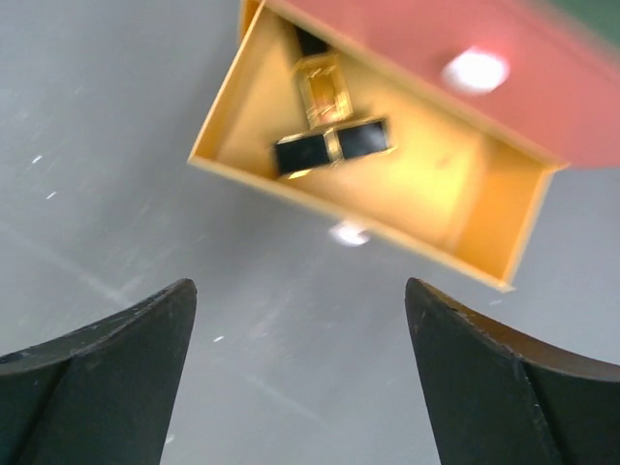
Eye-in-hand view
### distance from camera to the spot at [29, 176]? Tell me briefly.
The z-distance from the camera to the spot at [29, 176] is 21.2 cm.

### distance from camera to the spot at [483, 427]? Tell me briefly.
The z-distance from the camera to the spot at [483, 427] is 8.4 cm.

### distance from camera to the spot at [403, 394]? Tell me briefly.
The z-distance from the camera to the spot at [403, 394] is 27.6 cm.

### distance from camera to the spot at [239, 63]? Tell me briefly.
The z-distance from the camera to the spot at [239, 63] is 18.5 cm.

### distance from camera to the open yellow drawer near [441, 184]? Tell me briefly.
The z-distance from the camera to the open yellow drawer near [441, 184] is 26.8 cm.

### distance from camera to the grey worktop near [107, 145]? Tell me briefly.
The z-distance from the camera to the grey worktop near [107, 145] is 22.0 cm.

